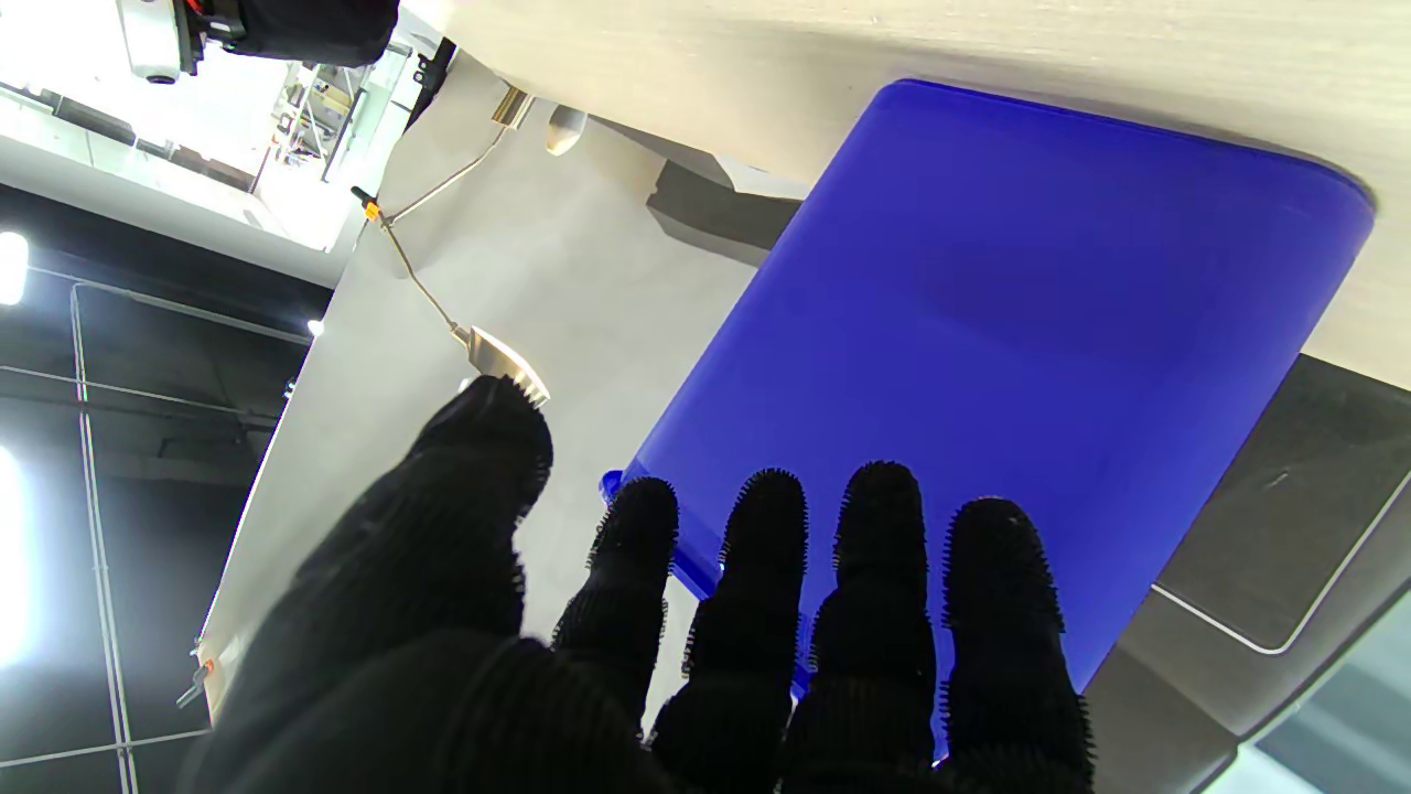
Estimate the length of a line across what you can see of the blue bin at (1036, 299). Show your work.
Actual size ≈ 19.5 cm
Opposite edges: (781, 239), (1197, 513)
Apparent size = sqrt((1197 - 781)^2 + (513 - 239)^2) = 498 px
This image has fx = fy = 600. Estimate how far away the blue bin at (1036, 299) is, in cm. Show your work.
Distance = focal length * actual size / apparent size = 600 * 19.5 / 498 = 23.5 cm
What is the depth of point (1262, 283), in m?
0.192
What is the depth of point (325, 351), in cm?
99.5
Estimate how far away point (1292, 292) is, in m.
0.190
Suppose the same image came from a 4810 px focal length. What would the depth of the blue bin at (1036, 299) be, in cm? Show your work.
Distance = focal length * actual size / apparent size = 4810 * 19.5 / 498 = 188.3 cm
